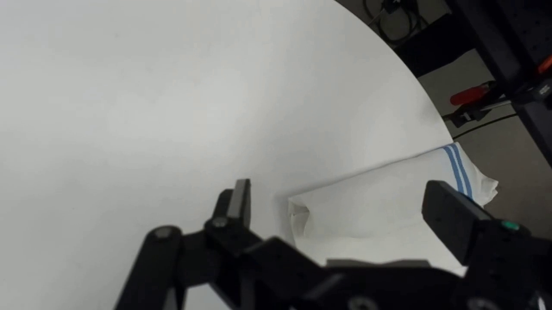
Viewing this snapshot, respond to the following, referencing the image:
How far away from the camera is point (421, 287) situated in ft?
0.291

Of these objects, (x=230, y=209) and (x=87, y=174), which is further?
(x=87, y=174)

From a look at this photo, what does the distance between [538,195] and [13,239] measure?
6.054 feet

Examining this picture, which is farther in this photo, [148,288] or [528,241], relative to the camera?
[528,241]

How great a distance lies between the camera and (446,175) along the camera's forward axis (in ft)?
1.497

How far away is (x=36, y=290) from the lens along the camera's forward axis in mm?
365

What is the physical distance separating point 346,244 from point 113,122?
0.338 m

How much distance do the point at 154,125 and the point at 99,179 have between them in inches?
3.61

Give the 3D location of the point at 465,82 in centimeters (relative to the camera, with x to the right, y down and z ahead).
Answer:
(77.8, -30.6, 131.1)

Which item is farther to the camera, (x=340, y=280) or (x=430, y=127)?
(x=430, y=127)

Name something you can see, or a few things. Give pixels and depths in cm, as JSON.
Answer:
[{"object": "table", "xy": [172, 107], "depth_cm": 40.3}, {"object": "folded white towel", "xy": [367, 206], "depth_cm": 43.1}]

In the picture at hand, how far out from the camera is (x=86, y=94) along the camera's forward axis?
1.254ft

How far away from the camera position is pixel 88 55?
0.384 meters

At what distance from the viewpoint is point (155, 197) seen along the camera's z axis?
1.291 feet

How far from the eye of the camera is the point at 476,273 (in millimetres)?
86

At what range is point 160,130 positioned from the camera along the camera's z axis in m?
0.399

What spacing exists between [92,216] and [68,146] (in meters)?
0.089

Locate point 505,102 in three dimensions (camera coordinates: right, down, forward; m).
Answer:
(0.309, -0.073, 0.429)
